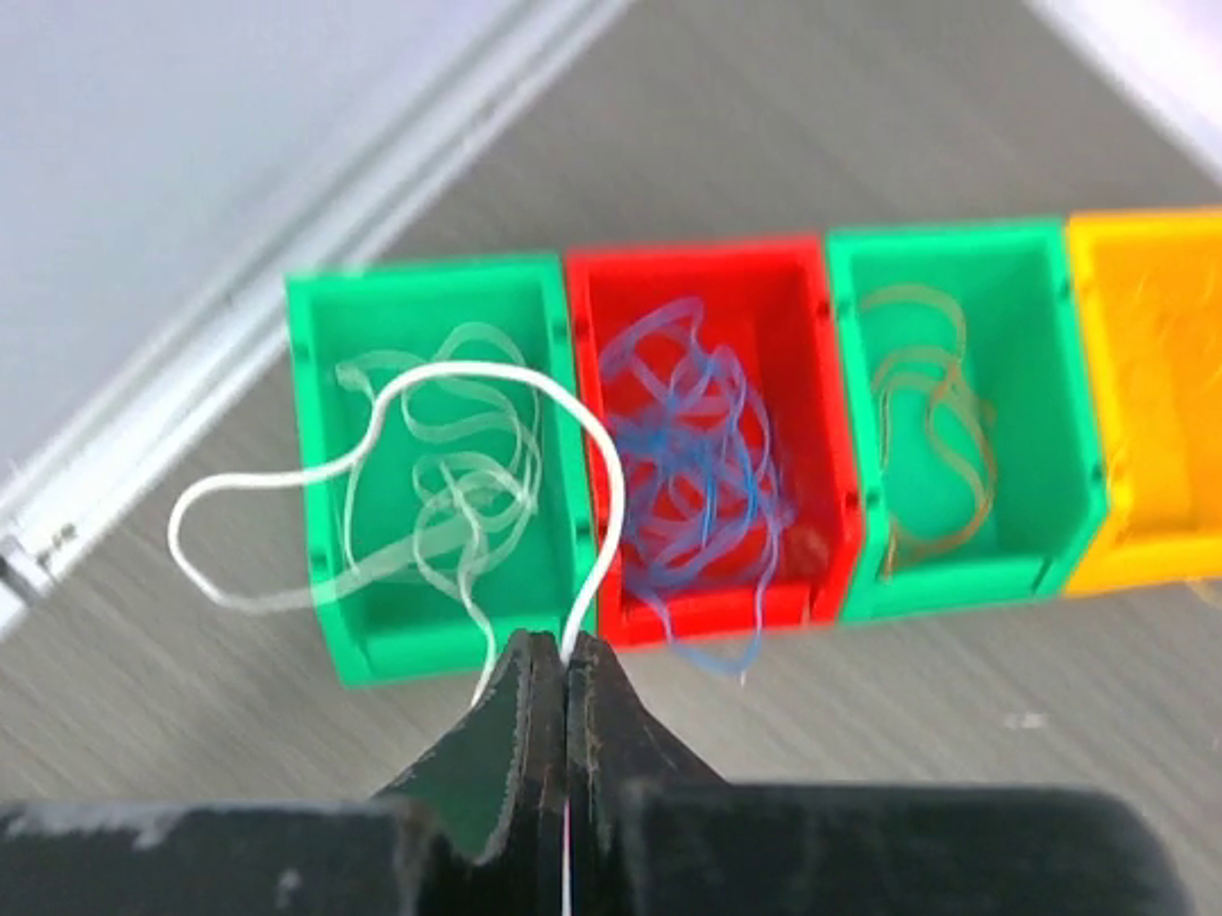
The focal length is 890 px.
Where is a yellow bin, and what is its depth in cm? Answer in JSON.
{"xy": [1193, 323], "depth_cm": 47.0}
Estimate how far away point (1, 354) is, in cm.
40.4
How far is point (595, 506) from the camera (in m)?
0.39
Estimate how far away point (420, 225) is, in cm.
46.9
